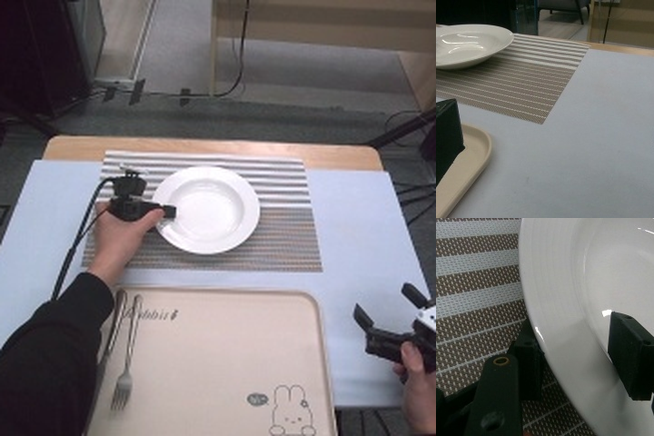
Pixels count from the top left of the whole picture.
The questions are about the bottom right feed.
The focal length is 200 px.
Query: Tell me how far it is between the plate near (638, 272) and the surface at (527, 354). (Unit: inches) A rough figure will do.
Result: 5 in.
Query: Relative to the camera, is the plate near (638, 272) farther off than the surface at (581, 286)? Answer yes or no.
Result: Yes.
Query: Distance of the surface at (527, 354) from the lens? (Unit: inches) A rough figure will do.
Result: 3 in.
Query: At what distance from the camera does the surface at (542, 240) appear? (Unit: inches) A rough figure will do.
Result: 4 in.
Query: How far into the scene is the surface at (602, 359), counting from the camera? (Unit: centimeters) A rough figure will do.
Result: 8 cm.
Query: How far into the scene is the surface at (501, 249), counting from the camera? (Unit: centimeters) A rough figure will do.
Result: 12 cm.
